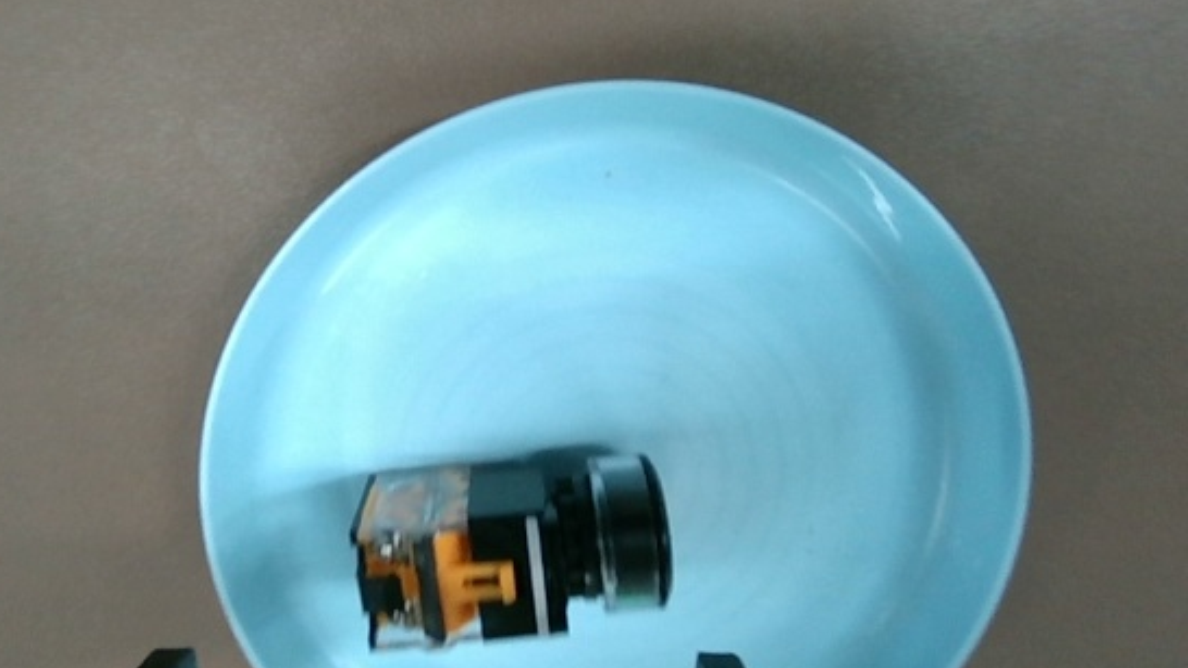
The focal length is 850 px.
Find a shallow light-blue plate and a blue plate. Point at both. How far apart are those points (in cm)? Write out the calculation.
Shallow light-blue plate: pixel (840, 303), depth: about 19.0 cm
Blue plate: pixel (840, 238), depth: about 18.4 cm
Offset across the image: about 1.4 cm
Depth offset = 19.0 - 18.4 = 0.6 cm
Distance = sqrt(offset across the image^2 + depth offset^2) = sqrt(1.4^2 + 0.6^2) = 1.5 cm
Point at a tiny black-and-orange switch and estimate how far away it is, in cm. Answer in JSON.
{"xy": [510, 553], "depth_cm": 17.1}
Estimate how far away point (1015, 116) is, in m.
0.185
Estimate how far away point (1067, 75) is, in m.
0.183
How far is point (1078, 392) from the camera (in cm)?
20.2
